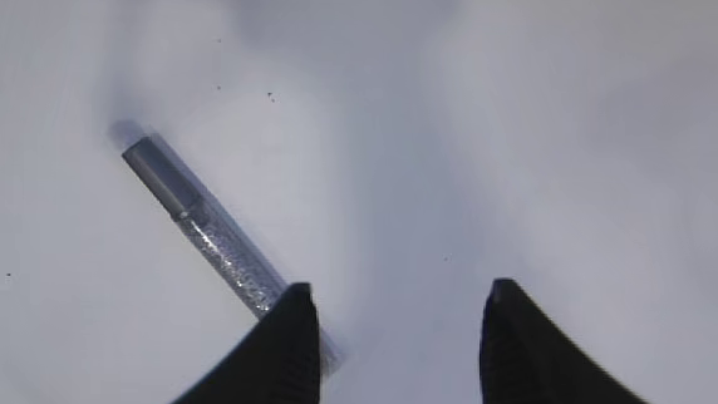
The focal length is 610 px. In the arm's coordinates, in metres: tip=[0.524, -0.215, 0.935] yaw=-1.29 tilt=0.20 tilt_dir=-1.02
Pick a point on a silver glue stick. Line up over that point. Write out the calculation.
Silver glue stick: at (207, 225)
Going straight down, the gripper lands at: (325, 109)
Gap right in the picture ≈ -0.048 m
Gap up in the picture ≈ -0.041 m
Picture right, in the arm's axes = (cos(yaw), sin(yaw)) = (cos(-1.29), sin(-1.29)) = (0.277, -0.961)
Picture up, in the arm's axes = (-sin(yaw), cos(yaw)) = (0.961, 0.277)
Move = gap right * picture right + gap up * picture up = -0.048 * (0.277, -0.961) + (-0.041) * (0.961, 0.277) = (-0.053, 0.035) m
New position = tip + move = (0.524, -0.215) + (-0.053, 0.035) = (0.471, -0.180) m
Distance to move = sqrt((-0.053)^2 + 0.035^2) = 0.064 m
Lined up to begin with (within 0.02 m)? 0.064 >= 0.02, so no
